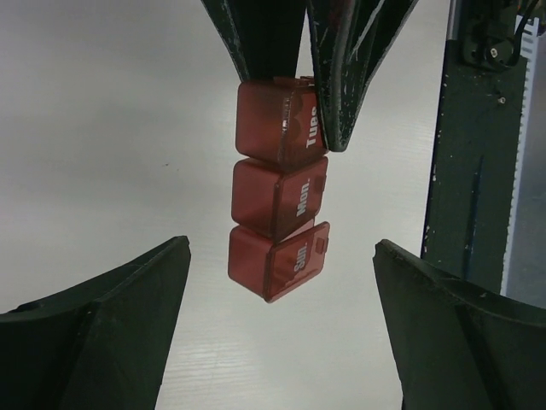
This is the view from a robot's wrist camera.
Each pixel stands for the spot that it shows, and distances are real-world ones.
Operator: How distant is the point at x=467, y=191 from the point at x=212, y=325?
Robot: 0.309 m
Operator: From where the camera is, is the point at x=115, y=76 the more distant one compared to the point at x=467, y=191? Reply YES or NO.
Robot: NO
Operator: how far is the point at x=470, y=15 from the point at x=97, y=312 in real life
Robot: 0.440 m
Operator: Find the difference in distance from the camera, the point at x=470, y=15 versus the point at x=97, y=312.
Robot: 0.280 m
